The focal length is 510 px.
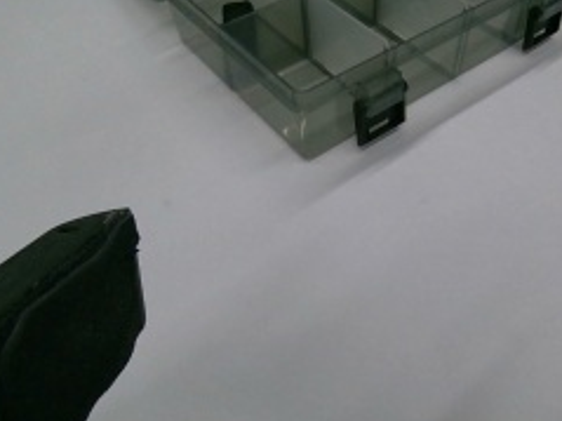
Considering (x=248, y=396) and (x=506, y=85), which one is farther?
(x=506, y=85)

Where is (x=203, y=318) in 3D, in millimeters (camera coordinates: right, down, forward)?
(-28, 40, 194)

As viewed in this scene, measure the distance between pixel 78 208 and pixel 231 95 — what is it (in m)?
0.093

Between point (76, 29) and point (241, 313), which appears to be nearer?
point (241, 313)

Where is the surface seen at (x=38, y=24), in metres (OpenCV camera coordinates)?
(-0.142, -0.111, 0.331)

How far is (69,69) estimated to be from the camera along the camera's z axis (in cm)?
30.0

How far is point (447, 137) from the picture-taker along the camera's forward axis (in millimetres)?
236

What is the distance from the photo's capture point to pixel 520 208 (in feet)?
0.678

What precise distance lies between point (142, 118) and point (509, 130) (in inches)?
7.12

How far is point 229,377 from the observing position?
0.586 ft

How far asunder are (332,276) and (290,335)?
2.9cm

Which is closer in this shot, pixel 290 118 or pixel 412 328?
pixel 412 328

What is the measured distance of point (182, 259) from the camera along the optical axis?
21.1 cm

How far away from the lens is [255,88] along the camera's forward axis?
242mm

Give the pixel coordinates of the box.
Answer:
(363, 15)

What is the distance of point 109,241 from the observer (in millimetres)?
86

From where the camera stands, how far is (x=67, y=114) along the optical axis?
27.6cm

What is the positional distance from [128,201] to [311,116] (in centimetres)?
8.8
